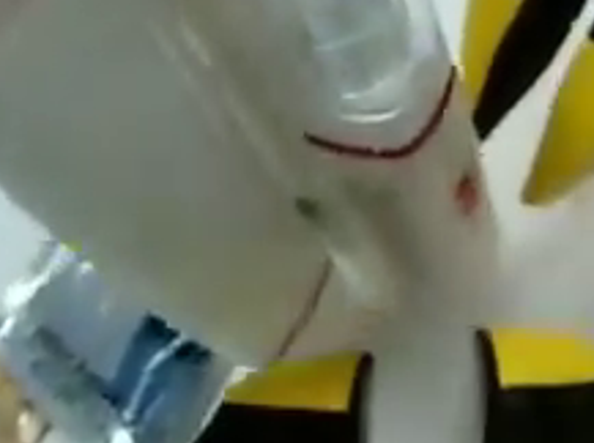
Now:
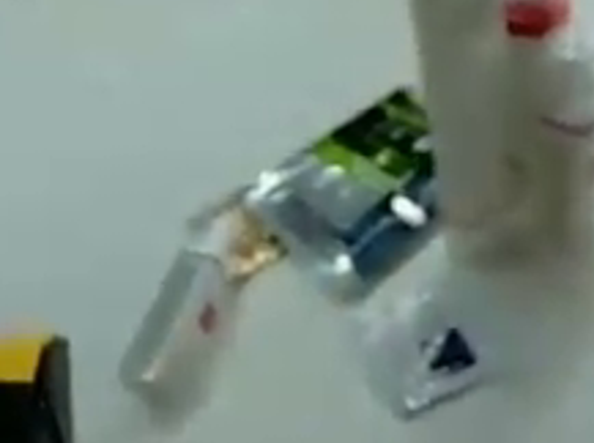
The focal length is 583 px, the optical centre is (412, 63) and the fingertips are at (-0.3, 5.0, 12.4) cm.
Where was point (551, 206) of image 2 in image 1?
[399, 274]
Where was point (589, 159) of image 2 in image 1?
[452, 175]
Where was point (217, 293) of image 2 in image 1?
out of view
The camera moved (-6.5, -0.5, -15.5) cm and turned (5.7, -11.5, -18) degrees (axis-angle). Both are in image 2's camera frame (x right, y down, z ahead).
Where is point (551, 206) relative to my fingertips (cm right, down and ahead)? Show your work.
In image 1: (399, 274)
Lens distortion: small
Without the rotation = (399, 274) rotated by (-5.7, 11.5, 18) degrees = (440, 346)
Disparity in y = 346 - 206 = 140 px
Pixels from centre = 346 - 63 = 283 px
Depth = (focal length * move down - pixels from centre * move ahead) / disparity = (583 * (-0.5) - 283 * (-15.5)) / 140 = (-291.5 - (-4386.5)) / 140 = 4095 / 140 = 29.2 cm
Right of the camera ~ 7.3 cm
Down from the camera ~ 7.5 cm
Offset = (right, down, depth) - fingertips = (7.3, 7.5, 29.2) - (-0.3, 5.0, 12.4) = (7.6, 2.5, 16.8) cm
Is that point where the fingertips would close? no
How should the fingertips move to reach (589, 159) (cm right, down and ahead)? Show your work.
In image 1: (452, 175)
Lens distortion: small
Without the rotation = (452, 175) rotated by (-5.7, 11.5, 18) degrees = (525, 266)
Disparity in y = 266 - 159 = 107 px
Pixels from centre = 266 - 63 = 203 px
Depth = (focal length * move down - pixels from centre * move ahead) / disparity = (583 * (-0.5) - 203 * (-15.5)) / 107 = (-291.5 - (-3146.5)) / 107 = 2855 / 107 = 26.7 cm
Right of the camera ~ 8.5 cm
Down from the camera ~ 4.6 cm
Offset = (right, down, depth) - fingertips = (8.5, 4.6, 26.7) - (-0.3, 5.0, 12.4) = (8.8, -0.4, 14.3) cm
Is that point where the fingertips would close? no
